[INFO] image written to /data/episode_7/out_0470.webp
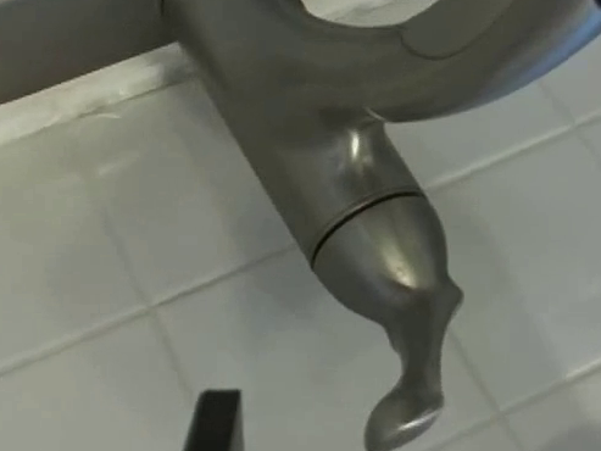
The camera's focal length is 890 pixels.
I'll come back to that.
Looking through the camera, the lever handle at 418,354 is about 0.310 metres away.
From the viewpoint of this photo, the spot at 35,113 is 0.435 metres away.
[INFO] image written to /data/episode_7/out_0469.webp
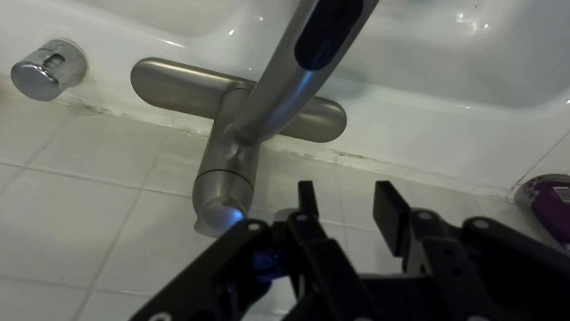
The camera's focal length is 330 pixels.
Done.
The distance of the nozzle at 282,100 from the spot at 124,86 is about 0.289 metres.
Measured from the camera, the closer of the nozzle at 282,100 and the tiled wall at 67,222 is the nozzle.
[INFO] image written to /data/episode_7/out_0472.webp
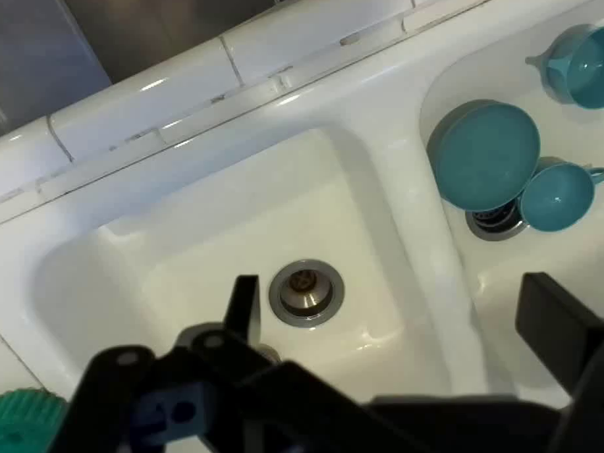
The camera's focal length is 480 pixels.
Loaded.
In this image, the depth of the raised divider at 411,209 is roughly 0.508 metres.
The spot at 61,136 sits 0.407 metres from the camera.
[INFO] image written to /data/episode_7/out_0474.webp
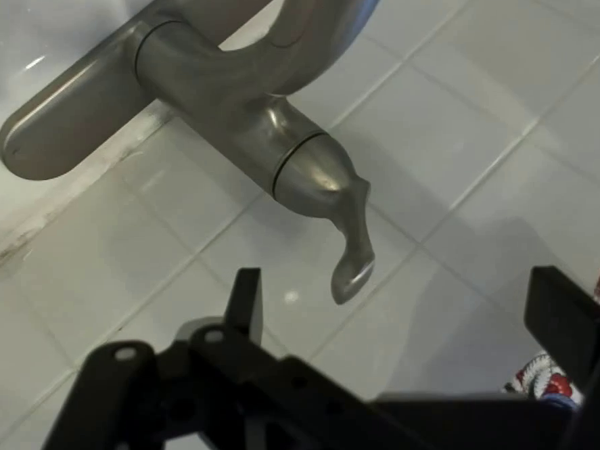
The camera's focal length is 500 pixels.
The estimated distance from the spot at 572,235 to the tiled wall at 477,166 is 0.076 metres.
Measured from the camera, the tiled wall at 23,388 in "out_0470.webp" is 0.376 metres away.
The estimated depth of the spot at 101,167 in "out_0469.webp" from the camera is 0.350 metres.
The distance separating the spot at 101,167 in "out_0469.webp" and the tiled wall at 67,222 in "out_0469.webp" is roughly 0.075 metres.
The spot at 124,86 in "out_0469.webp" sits 0.394 metres from the camera.
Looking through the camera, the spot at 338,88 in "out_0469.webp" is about 0.390 metres away.
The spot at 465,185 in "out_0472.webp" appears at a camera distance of 0.660 metres.
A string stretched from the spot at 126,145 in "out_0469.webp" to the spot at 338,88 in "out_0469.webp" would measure 0.259 metres.
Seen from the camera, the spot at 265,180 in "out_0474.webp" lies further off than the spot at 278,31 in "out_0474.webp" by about 0.082 metres.
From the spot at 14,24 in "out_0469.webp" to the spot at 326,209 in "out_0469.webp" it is 0.396 metres.
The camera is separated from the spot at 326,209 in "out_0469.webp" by 0.386 metres.
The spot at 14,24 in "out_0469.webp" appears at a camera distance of 0.351 metres.
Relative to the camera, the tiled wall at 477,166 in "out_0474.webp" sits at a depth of 0.347 metres.
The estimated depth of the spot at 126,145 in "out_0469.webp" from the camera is 0.384 metres.
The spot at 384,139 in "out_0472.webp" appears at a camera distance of 0.466 metres.
